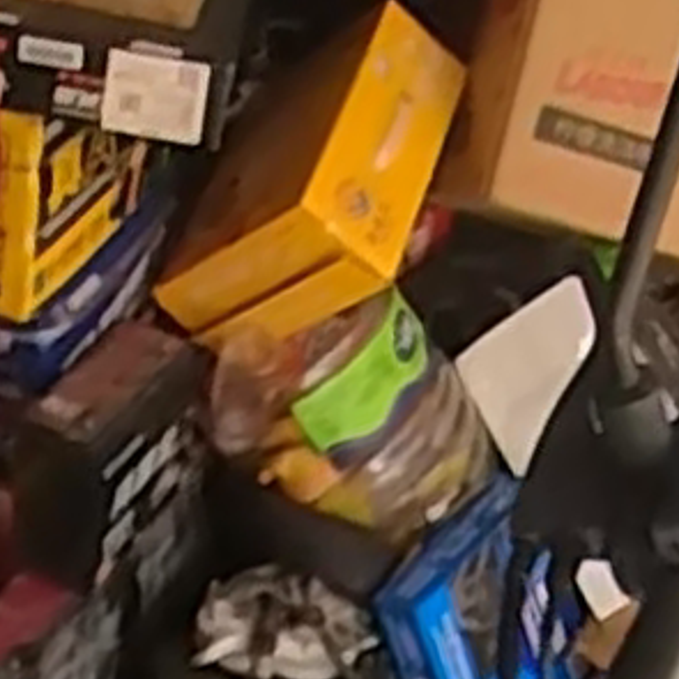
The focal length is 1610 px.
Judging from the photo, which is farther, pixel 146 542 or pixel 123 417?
pixel 146 542

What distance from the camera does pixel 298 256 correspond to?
5.080ft

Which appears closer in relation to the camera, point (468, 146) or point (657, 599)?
point (657, 599)

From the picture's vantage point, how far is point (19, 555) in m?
1.624

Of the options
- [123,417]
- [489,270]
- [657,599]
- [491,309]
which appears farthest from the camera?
[489,270]

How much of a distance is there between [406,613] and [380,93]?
521 millimetres

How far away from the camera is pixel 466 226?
2059 millimetres

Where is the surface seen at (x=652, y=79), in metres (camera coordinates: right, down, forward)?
(0.335, -0.277, 1.699)

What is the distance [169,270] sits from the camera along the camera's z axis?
1.715m

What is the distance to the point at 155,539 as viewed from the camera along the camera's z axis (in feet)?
5.550

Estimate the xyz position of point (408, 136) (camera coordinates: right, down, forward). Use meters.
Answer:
(0.070, -0.206, 1.628)

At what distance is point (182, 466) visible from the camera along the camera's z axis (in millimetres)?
1700

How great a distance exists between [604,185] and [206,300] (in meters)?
0.456

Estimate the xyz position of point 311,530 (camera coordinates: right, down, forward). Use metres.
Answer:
(-0.030, 0.203, 1.762)

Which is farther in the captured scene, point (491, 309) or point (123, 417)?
point (491, 309)

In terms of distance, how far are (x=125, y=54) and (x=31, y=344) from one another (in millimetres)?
321

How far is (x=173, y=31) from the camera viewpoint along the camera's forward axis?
140.7cm

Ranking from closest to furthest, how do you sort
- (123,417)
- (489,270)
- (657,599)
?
(657,599)
(123,417)
(489,270)

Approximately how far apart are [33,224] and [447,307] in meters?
0.637

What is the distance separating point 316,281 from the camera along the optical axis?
1.571m

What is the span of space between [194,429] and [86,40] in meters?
0.465

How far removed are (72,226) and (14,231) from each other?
0.367ft

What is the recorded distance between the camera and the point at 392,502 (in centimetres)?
175.1
